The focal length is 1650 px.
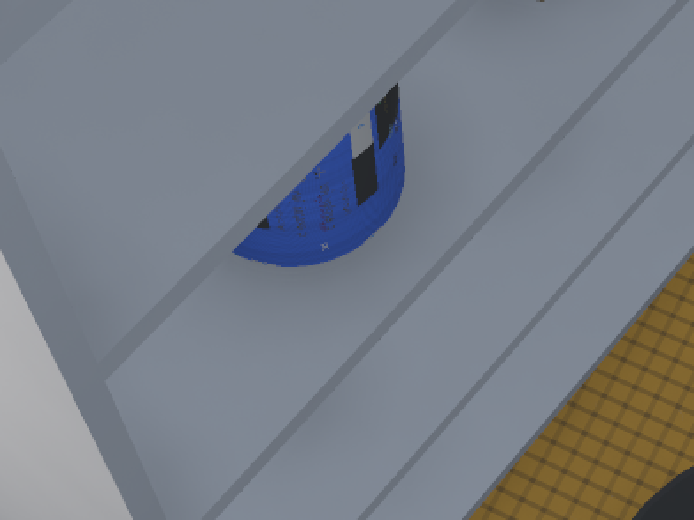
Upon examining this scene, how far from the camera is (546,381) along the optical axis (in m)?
0.863

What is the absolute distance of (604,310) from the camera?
0.882 meters

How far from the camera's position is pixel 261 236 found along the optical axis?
0.577m

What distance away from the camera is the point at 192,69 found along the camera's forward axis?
1.584 feet

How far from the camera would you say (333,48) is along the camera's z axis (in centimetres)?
48.3

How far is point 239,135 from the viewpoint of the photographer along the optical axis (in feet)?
1.540

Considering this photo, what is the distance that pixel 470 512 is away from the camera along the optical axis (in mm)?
832
